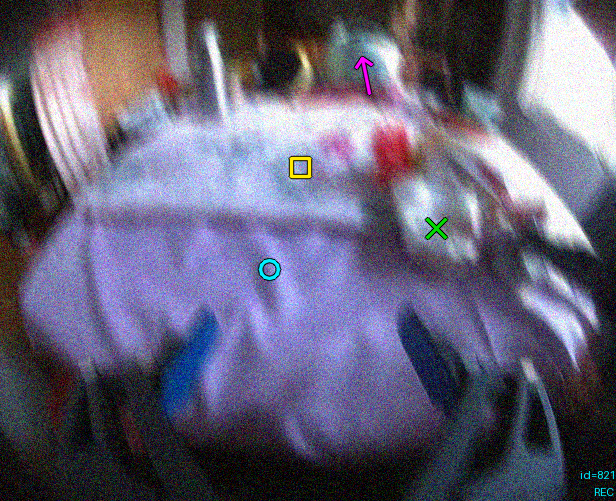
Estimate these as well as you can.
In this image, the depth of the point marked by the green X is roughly 169 millimetres.
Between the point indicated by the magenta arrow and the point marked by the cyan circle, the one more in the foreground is the point marked by the cyan circle.
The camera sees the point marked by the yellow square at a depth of 269 millimetres.
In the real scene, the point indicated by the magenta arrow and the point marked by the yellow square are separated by 426 millimetres, point to point.
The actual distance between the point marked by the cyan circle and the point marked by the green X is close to 135 millimetres.
